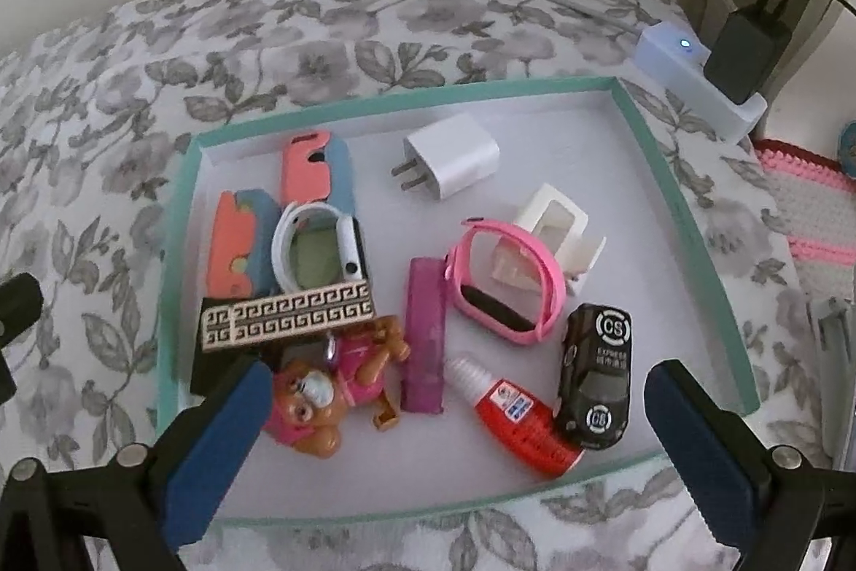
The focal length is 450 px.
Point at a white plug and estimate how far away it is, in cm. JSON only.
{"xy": [455, 153], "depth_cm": 24.8}
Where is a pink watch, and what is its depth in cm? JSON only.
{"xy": [506, 292], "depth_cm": 23.5}
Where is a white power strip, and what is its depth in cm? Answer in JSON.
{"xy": [695, 73], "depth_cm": 29.5}
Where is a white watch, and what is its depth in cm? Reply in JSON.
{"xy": [320, 255], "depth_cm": 23.0}
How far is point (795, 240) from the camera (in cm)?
26.9
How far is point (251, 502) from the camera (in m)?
0.176
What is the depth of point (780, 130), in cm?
30.0
